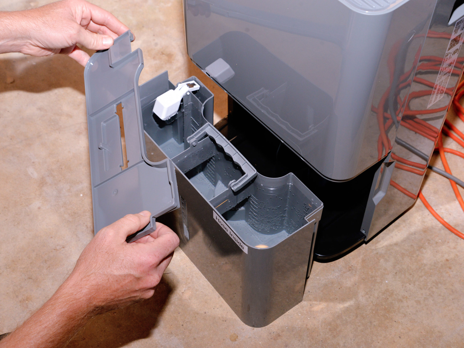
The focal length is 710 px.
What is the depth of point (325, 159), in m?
0.979
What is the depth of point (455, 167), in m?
1.394
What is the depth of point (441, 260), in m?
1.266
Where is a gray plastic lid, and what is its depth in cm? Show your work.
Position in the image: (110, 144)
Edges: (108, 49), (138, 237)
Size in the image = √((138 - 108)² + (237 - 49)²) = 190 px
Real size ≈ 27.8 cm
Depth = focal length × real size / size in the image = 710 × 27.8 / 190 = 103.9 cm
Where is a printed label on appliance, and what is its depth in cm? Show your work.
Position in the image: (230, 232)
Edges: (212, 211), (248, 253)
Size in the image = √((248 - 212)² + (253 - 211)²) = 55 px
Real size ≈ 8.0 cm
Depth = focal length × real size / size in the image = 710 × 8.0 / 55 = 103.3 cm
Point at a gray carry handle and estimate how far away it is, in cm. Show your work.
Position in the image: (228, 151)
Edges: (200, 128), (251, 180)
Size in the image = √((251 - 200)² + (180 - 128)²) = 73 px
Real size ≈ 11.3 cm
Depth = focal length × real size / size in the image = 710 × 11.3 / 73 = 109.9 cm
